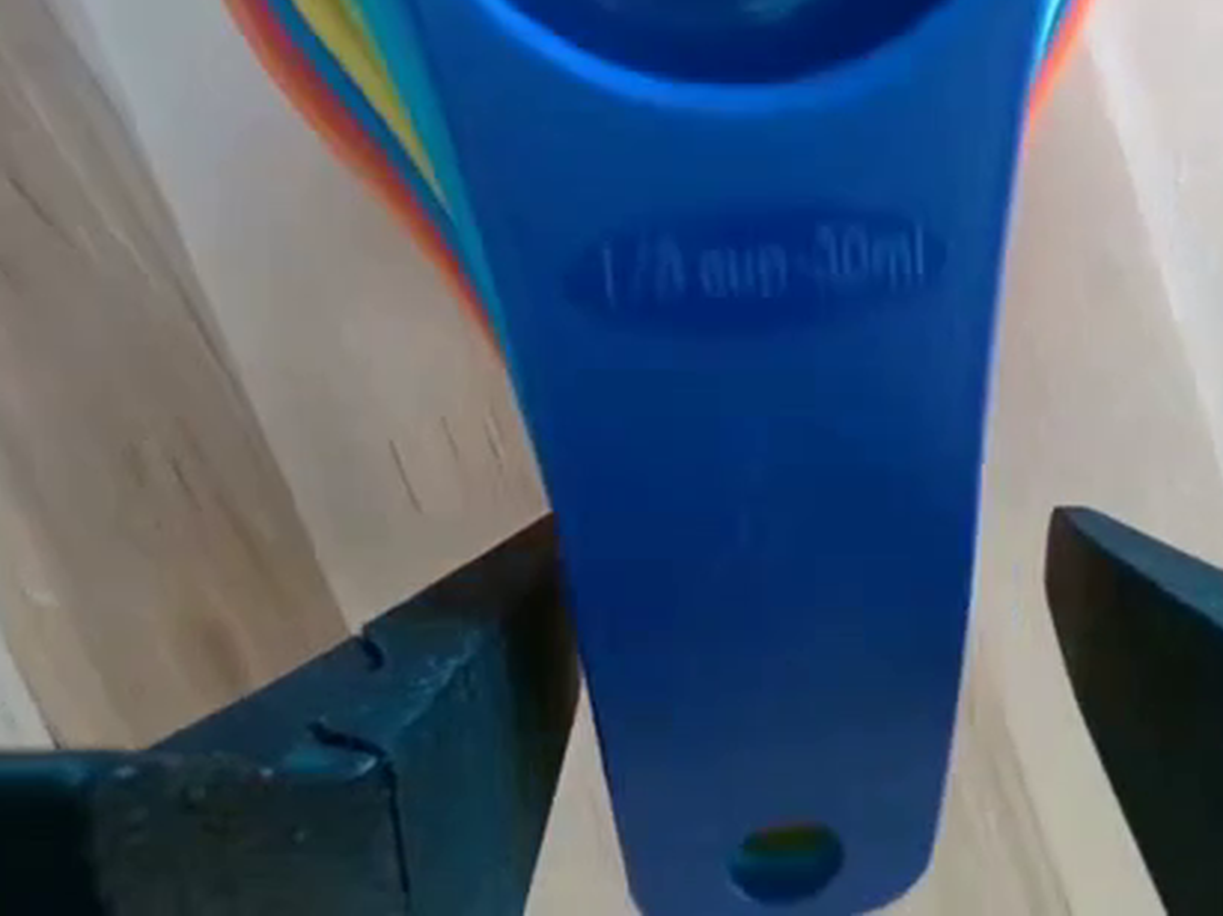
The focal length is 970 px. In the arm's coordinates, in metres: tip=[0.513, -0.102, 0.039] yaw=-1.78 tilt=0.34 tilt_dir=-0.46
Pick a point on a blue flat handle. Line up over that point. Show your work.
Blue flat handle: at (766, 468)
Where the gripper would land: (828, 548)
Error right in the image ≈ -0.012 m
Error up in the image ≈ 0.013 m
Image right, in the arm's axes = (cos(yaw), sin(yaw)) = (cos(-1.78), sin(-1.78)) = (-0.208, -0.978)
Image up, in the arm's axes = (-sin(yaw), cos(yaw)) = (0.978, -0.208)
Move = error right × image right + error up × image up = -0.012 × (-0.208, -0.978) + 0.013 × (0.978, -0.208) = (0.015, 0.009) m
New position = tip + move = (0.513, -0.102) + (0.015, 0.009) = (0.528, -0.093) m
Distance to move = √(0.015² + 0.009²) = 0.017 m
Already lined up (within 0.02 m)? 0.017 < 0.02, so yes
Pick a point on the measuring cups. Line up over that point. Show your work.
Measuring cups: at (766, 25)
Where the gripper would land: (828, 548)
Error right in the image ≈ -0.013 m
Error up in the image ≈ 0.043 m
Image right, in the arm's axes = (cos(yaw), sin(yaw)) = (cos(-1.78), sin(-1.78)) = (-0.208, -0.978)
Image up, in the arm's axes = (-sin(yaw), cos(yaw)) = (0.978, -0.208)
Move = error right × image right + error up × image up = -0.013 × (-0.208, -0.978) + 0.043 × (0.978, -0.208) = (0.045, 0.004) m
New position = tip + move = (0.513, -0.102) + (0.045, 0.004) = (0.558, -0.098) m
Distance to move = √(0.045² + 0.004²) = 0.045 m
Already lined up (within 0.02 m)? 0.045 ≥ 0.02, so no
